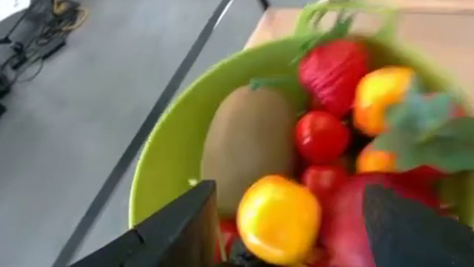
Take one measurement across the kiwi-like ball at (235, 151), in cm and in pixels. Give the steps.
True span: about 4.3 cm
Opposite edges: (203, 149), (293, 156)
Span in the image = sqrt((293 - 203)^2 + (156 - 149)^2) = 90 px
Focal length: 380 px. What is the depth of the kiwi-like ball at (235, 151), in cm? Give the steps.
Distance from the camera = focal length * true span / span in the image = 380 * 4.3 / 90 = 18.2 cm
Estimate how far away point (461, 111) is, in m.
0.14
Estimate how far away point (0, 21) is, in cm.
273.4
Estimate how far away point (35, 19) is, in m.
2.72
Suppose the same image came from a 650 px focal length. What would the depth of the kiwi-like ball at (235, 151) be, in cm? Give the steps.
Distance from the camera = focal length * true span / span in the image = 650 * 4.3 / 90 = 31.1 cm
